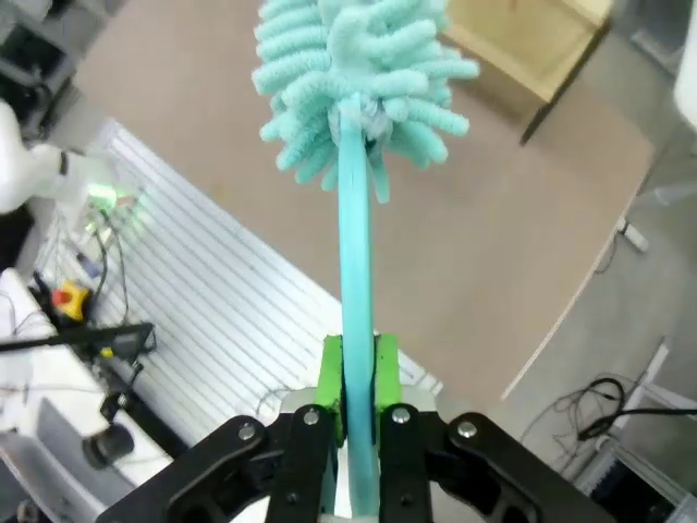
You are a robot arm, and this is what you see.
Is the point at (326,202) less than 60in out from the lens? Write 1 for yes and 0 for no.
1
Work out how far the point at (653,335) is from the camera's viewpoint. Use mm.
1332mm
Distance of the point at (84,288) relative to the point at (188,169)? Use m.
0.472m
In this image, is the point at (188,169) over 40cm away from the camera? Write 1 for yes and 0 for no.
1
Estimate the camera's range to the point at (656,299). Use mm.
1334mm
